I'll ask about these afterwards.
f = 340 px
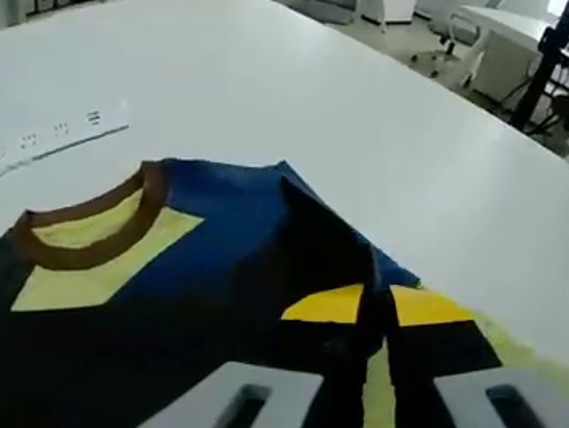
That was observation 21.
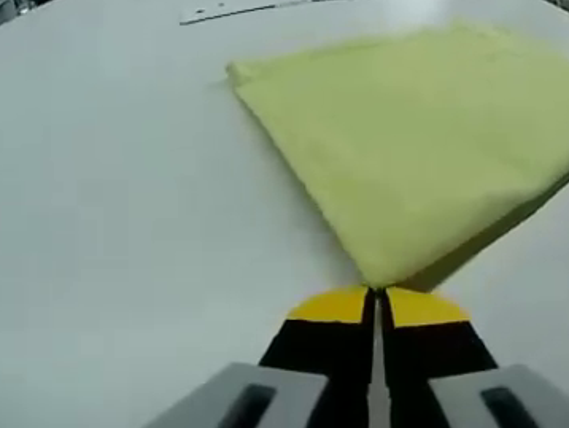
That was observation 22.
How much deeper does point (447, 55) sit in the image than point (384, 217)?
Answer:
roughly 109 millimetres
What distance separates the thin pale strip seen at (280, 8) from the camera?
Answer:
roughly 367 millimetres
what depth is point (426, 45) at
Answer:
roughly 271 millimetres
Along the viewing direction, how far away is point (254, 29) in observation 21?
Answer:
roughly 549 millimetres
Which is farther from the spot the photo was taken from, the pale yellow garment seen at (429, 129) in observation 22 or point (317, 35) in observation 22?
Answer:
point (317, 35) in observation 22
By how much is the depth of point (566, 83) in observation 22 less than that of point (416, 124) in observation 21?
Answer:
144 millimetres
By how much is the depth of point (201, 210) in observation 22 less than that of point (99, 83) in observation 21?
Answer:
189 millimetres
